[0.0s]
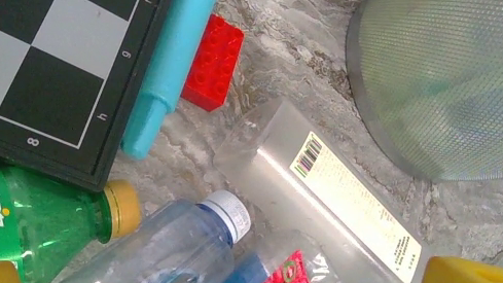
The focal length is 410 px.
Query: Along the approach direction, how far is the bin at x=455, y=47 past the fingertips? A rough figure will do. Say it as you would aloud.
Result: Nine inches
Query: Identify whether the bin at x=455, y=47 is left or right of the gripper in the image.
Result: Right
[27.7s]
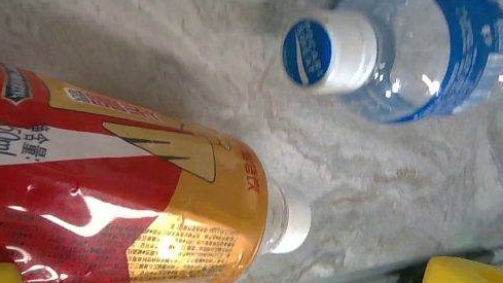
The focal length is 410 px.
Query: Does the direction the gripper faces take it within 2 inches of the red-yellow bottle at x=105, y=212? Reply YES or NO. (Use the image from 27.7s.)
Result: YES
